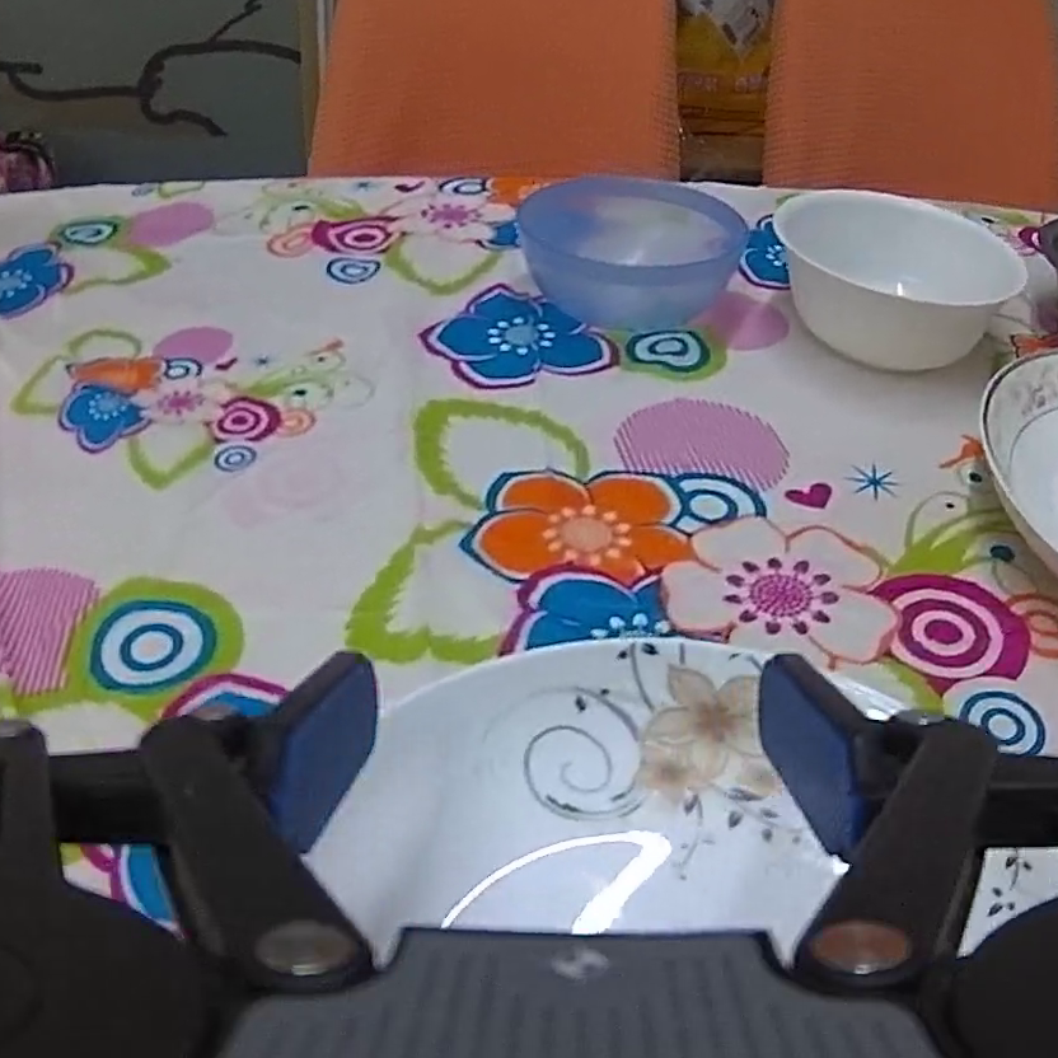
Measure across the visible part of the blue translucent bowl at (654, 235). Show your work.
Real size ≈ 8.7 cm
Edge pixels: (521, 242), (736, 266)
Apparent size = √((736 − 521)² + (266 − 242)²) = 216 px
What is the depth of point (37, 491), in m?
0.29
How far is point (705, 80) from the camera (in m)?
1.23
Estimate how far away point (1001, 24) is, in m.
0.92
